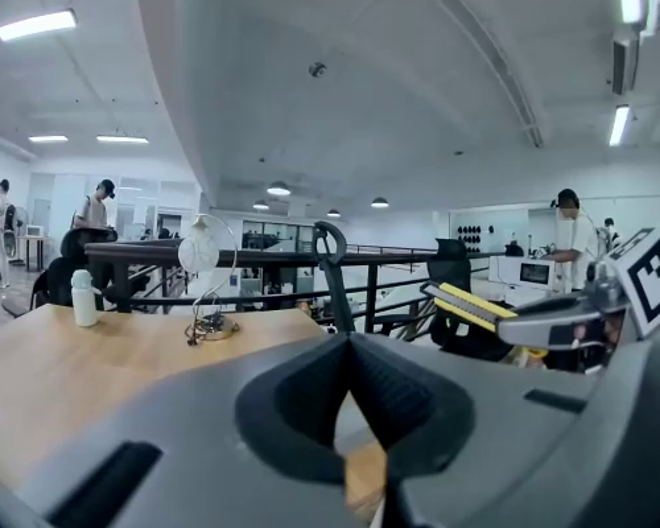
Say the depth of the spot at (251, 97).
239.4 centimetres
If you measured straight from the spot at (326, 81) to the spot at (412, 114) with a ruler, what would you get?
160.8 centimetres
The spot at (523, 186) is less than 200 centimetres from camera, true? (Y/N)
N
